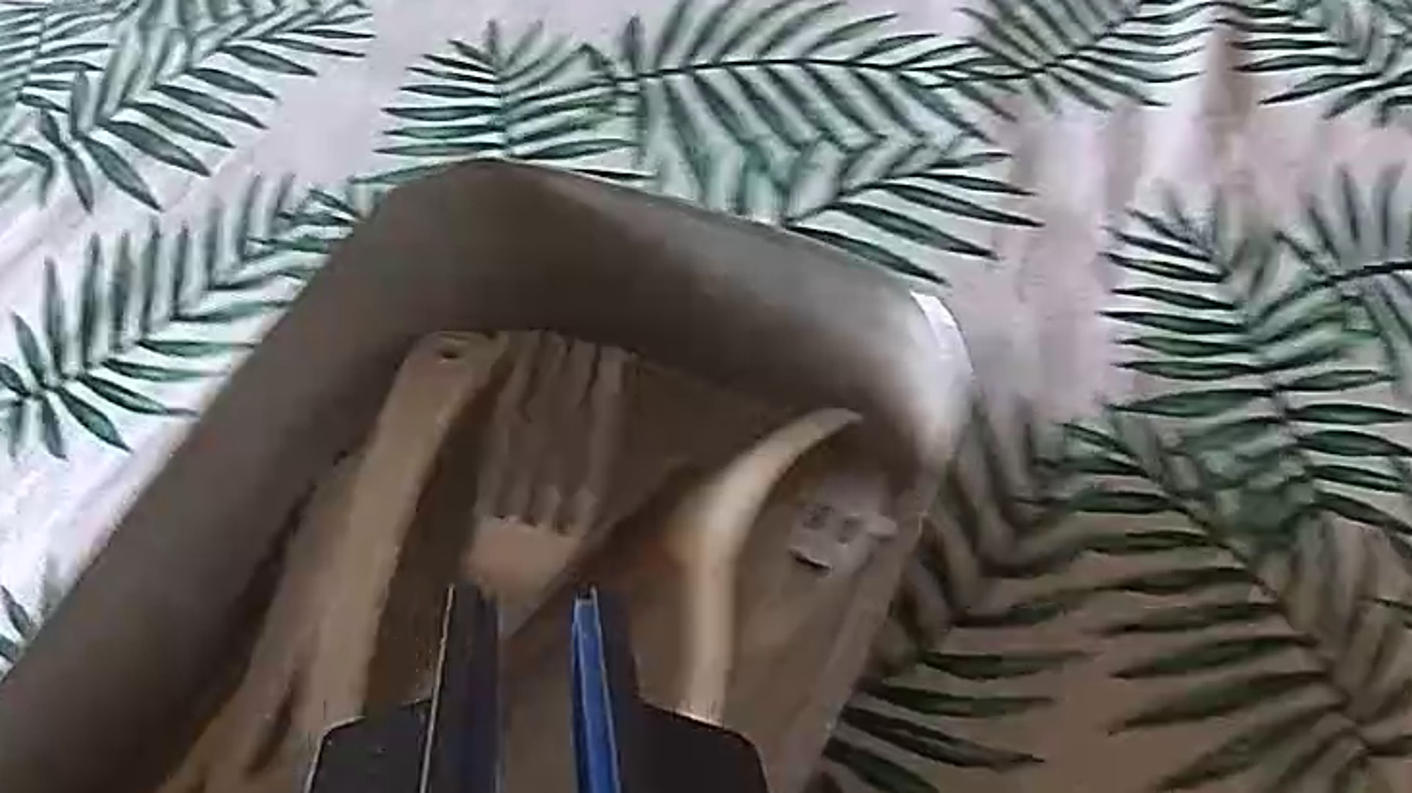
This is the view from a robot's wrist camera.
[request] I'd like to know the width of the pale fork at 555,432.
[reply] The estimated width of the pale fork at 555,432 is 2.7 cm.
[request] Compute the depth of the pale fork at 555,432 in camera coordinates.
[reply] Along the camera's viewing axis, the pale fork at 555,432 is 25.0 cm out.
